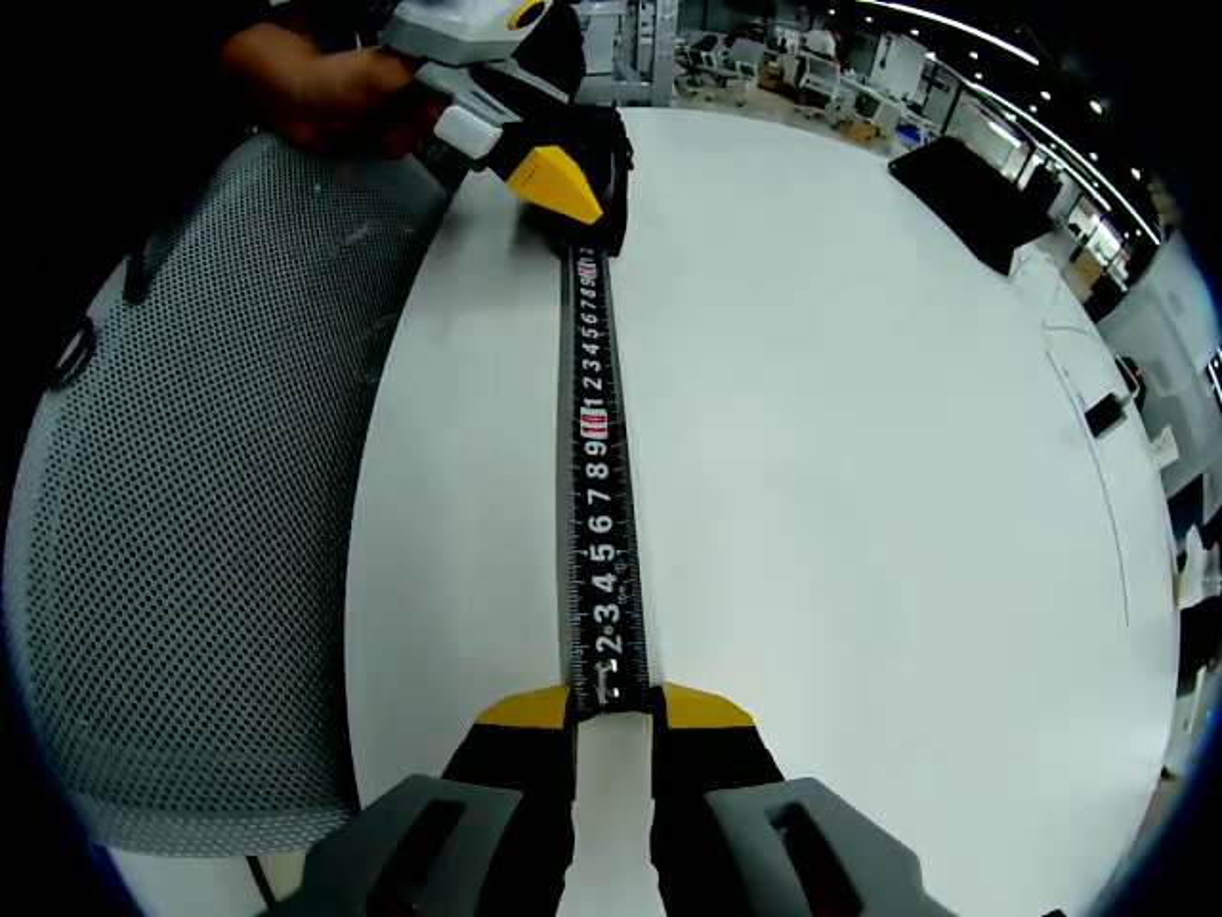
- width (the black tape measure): 23 millimeters
